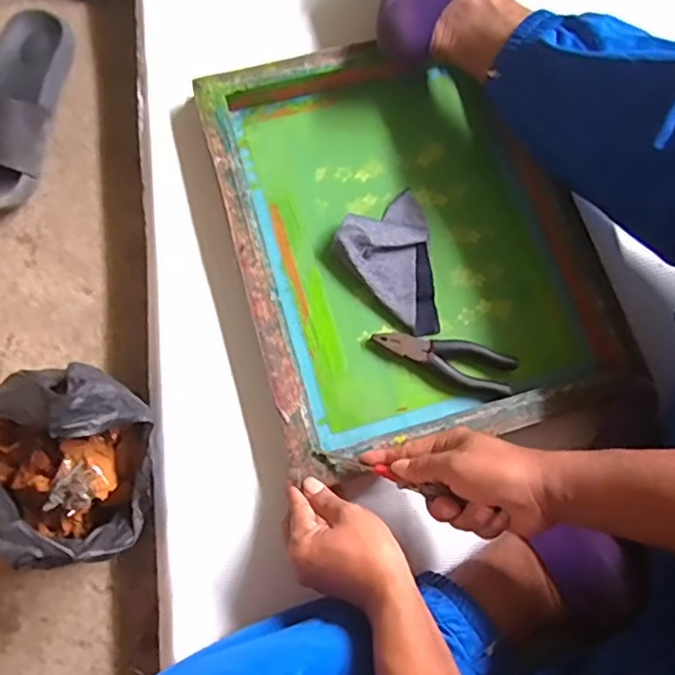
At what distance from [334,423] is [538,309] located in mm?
246

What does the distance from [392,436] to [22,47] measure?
665 millimetres

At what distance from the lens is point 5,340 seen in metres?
0.68

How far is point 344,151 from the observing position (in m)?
0.68

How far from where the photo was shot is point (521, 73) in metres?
0.59

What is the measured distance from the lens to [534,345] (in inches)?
24.58

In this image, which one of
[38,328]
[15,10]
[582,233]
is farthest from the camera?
[15,10]

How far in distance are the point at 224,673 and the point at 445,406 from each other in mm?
304

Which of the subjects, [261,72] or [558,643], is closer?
[558,643]

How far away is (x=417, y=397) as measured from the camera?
0.61m

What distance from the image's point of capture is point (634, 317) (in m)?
0.61

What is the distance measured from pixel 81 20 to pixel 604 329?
28.97 inches

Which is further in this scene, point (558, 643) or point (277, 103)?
point (277, 103)

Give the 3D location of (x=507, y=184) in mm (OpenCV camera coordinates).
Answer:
(188, -169, 662)

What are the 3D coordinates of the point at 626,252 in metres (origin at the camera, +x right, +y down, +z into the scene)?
(0.318, -0.094, 0.659)

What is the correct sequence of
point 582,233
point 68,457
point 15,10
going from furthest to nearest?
1. point 15,10
2. point 582,233
3. point 68,457

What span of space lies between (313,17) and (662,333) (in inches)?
21.03

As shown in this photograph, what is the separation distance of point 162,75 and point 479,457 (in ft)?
1.83

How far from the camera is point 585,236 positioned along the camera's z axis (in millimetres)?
625

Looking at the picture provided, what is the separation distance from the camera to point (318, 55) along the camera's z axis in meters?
0.67

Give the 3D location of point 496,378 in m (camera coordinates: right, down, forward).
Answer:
(0.160, 0.041, 0.603)

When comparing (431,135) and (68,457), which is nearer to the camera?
(68,457)

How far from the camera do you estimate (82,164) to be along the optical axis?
736mm
